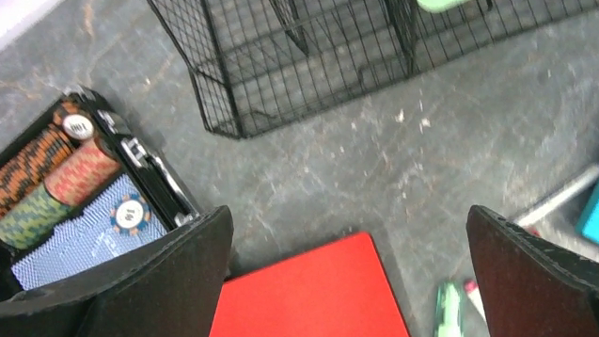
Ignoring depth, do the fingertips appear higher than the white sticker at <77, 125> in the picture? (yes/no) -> no
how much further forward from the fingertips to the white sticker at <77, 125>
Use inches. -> 8.6 in
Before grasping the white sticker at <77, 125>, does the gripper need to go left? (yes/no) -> yes
